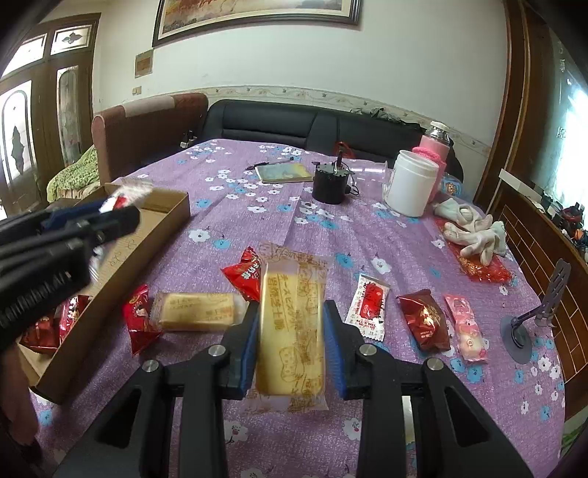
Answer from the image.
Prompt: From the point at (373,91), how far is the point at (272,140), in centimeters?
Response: 80.3 centimeters

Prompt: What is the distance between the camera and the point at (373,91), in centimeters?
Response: 121.4 centimeters

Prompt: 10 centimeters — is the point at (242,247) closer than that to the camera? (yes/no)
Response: no

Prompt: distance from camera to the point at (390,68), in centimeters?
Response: 107.2 centimeters

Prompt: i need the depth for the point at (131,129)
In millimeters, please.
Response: 954 millimeters

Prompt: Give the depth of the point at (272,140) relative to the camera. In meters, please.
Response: 1.349 meters

